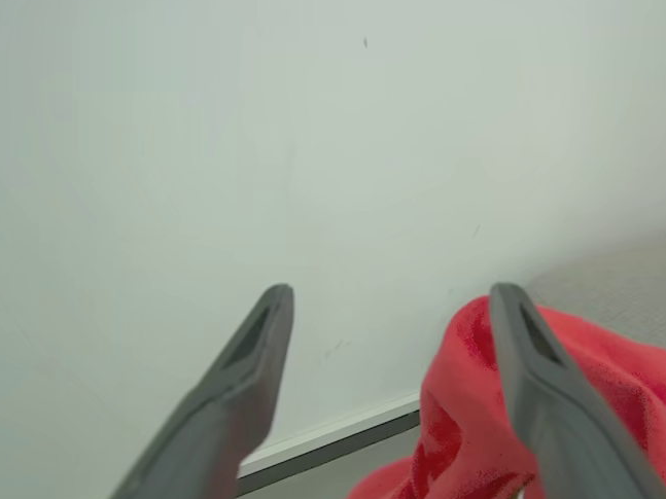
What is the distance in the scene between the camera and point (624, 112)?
68.9 centimetres

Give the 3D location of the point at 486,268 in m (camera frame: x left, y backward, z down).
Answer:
(-0.222, -0.714, 0.027)

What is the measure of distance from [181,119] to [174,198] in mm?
74

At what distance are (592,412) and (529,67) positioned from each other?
23.81 inches

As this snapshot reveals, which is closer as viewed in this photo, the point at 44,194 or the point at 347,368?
the point at 44,194

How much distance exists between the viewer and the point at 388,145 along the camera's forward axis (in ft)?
1.839

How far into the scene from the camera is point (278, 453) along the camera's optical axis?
68.7 cm

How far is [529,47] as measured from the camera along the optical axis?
578 millimetres

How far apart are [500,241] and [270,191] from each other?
0.351 metres

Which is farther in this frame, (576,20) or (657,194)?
(657,194)

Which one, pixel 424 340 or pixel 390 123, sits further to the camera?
pixel 424 340

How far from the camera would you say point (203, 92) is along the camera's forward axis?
0.462m

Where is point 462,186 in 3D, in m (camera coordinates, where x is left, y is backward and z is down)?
(-0.165, -0.630, -0.080)

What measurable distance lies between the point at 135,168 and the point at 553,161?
20.73 inches

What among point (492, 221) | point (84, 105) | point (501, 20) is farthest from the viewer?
point (492, 221)

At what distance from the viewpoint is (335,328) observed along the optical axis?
0.645m

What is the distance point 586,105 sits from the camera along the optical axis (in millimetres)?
655

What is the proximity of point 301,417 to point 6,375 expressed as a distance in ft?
1.134

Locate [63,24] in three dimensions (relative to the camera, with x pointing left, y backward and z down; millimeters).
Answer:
(205, -399, -172)

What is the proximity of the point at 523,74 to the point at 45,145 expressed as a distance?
19.97 inches

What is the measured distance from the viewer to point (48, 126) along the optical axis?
1.394 ft

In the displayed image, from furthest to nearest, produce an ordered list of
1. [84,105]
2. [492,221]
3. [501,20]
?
[492,221], [501,20], [84,105]

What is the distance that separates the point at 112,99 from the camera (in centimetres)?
43.4
